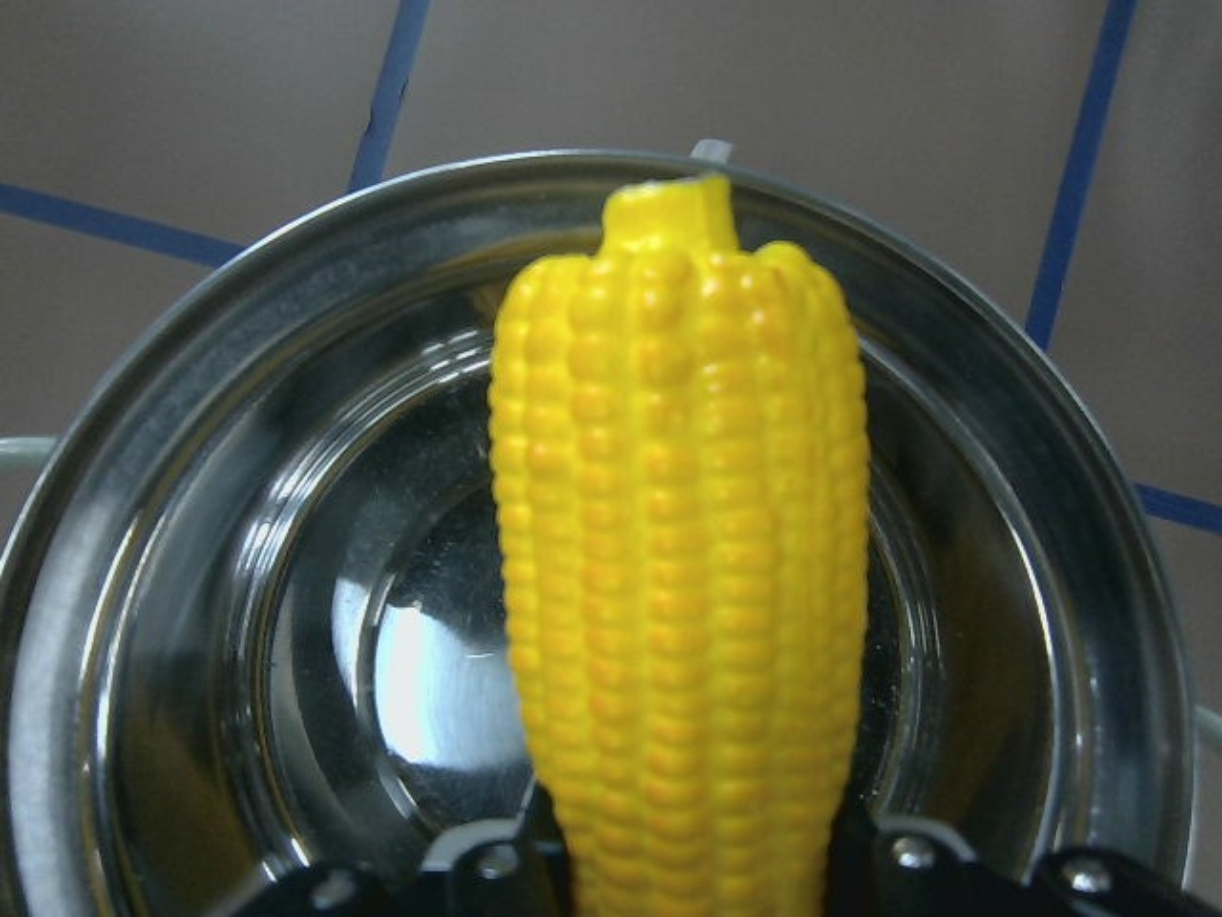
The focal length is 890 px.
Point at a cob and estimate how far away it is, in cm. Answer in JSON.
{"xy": [676, 396], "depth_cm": 11.4}
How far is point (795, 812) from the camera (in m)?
0.125
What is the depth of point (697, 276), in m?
0.115
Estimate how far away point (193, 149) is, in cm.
29.9
